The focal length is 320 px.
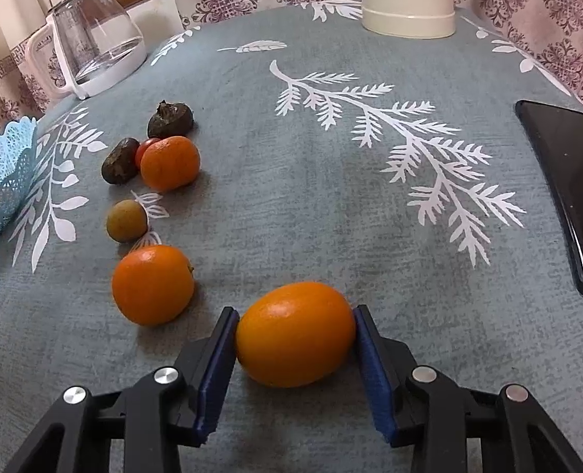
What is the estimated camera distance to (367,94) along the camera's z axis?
232 mm

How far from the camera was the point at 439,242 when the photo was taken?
0.142 metres

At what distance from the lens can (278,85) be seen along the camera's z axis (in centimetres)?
26.4

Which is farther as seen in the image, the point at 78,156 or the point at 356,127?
the point at 78,156

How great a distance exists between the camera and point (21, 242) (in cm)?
22.0

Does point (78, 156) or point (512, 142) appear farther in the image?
point (78, 156)

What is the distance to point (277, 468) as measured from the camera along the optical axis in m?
0.094

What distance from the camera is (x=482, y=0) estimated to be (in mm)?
397

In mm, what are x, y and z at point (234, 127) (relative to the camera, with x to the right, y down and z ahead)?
(-44, -85, 237)

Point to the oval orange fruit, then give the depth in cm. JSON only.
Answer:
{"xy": [296, 334], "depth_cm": 9.9}

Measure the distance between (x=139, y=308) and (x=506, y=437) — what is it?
14.2 centimetres

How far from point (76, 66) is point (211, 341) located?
22.33 inches

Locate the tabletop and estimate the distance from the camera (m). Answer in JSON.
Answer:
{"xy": [350, 202], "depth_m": 0.167}

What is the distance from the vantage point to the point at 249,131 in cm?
23.0

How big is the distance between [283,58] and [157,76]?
18.8 cm

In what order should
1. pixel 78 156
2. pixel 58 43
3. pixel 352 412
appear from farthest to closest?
pixel 58 43, pixel 78 156, pixel 352 412

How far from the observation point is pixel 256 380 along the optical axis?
4.23 inches

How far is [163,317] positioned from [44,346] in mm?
99

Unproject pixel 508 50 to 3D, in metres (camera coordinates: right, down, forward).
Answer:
(0.241, -0.207, 0.249)
